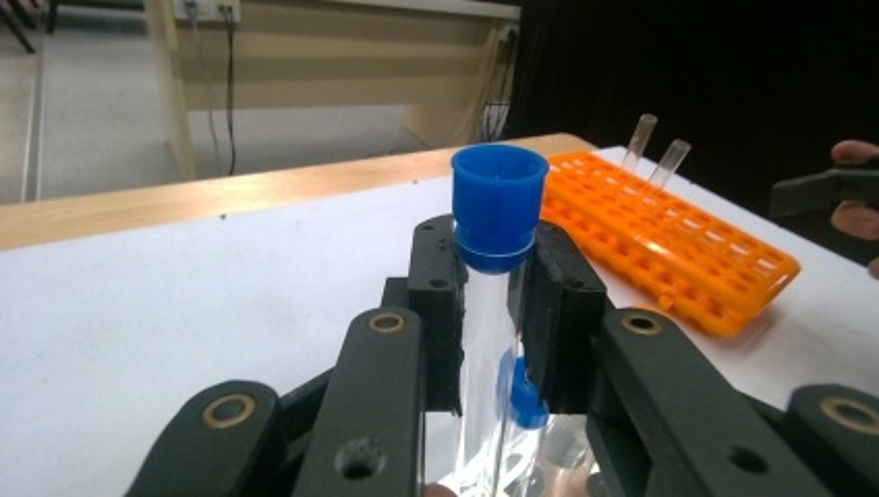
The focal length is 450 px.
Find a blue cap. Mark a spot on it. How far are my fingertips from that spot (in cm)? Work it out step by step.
Where the fingertips would meet: at (479, 256), depth ≈ 11.2 cm
Blue cap: at (486, 235), depth ≈ 8.9 cm
Ahead = object depth - fingertip depth = 8.9 - 11.2 = -2.3 cm
Right of the fingertips ≈ -0.1 cm
Down from the fingertips ≈ -0.5 cm
Straight-line distance = √(ahead² + right² + down²) = √((-2.3)² + (-0.1)² + (-0.5)²) = 2.4 cm
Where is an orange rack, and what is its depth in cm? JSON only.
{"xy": [712, 274], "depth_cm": 35.1}
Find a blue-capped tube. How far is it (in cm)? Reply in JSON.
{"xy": [498, 189], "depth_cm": 8.3}
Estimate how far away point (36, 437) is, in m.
0.213
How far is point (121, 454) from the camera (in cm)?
21.4
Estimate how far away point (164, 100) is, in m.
1.706
